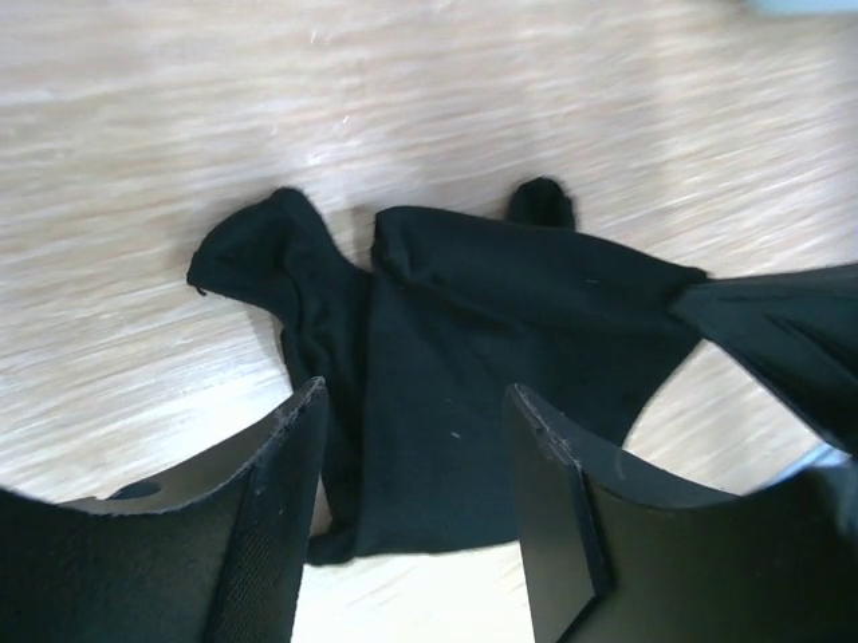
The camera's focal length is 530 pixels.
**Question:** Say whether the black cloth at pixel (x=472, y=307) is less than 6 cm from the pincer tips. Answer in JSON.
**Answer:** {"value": false}

